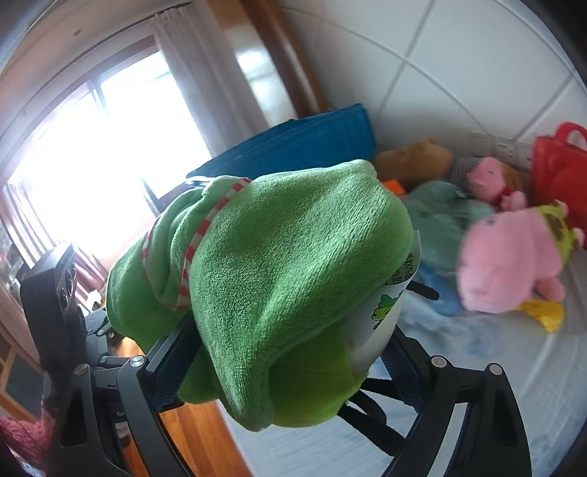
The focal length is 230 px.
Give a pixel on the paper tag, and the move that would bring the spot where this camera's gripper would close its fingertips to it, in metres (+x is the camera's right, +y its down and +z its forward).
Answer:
(382, 316), offset (0.031, -0.014, -0.058)

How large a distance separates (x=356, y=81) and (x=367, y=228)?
952 mm

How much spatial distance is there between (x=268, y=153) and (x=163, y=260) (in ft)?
1.454

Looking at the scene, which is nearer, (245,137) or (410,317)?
(410,317)

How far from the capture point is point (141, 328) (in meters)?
0.112

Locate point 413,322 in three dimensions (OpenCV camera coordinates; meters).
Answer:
(0.217, 0.127, 0.339)

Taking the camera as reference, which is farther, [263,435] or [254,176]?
[254,176]

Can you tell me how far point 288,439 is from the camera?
25.7 centimetres

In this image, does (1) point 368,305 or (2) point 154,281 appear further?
(2) point 154,281

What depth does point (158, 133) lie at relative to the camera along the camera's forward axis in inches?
56.10

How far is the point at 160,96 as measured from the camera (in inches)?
50.48

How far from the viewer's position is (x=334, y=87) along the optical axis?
2.619 ft

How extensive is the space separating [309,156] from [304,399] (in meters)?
0.566

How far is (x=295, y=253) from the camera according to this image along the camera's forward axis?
72 millimetres

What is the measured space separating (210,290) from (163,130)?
193.7 centimetres

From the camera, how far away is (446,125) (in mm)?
524

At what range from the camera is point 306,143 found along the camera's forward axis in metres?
0.538

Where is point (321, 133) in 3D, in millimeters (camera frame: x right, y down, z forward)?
(86, -317, 554)
